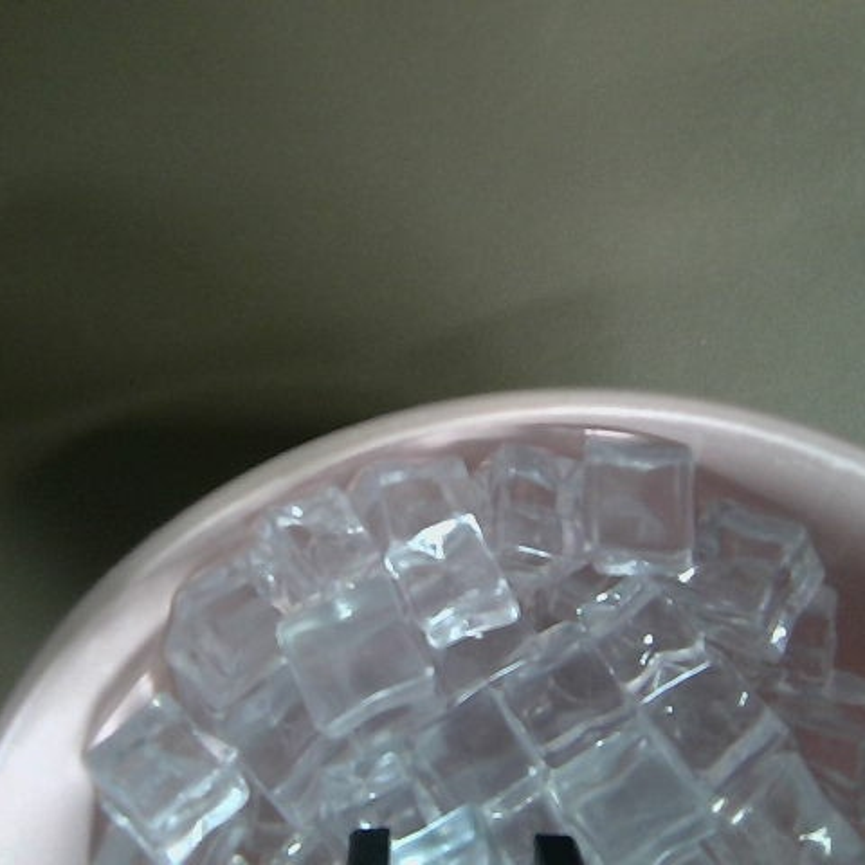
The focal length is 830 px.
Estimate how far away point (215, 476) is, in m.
0.22
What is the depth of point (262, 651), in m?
0.17
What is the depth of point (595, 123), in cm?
20.8
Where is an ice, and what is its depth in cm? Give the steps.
Position in the image: (170, 788)
Opposite edges: (120, 728), (212, 829)
Span in the image = sqrt((212 - 120)^2 + (829 - 728)^2) = 137 px
Physical span: about 3.0 cm
Distance from the camera = focal length * physical span / span in the image = 830 * 3.0 / 137 = 18.2 cm
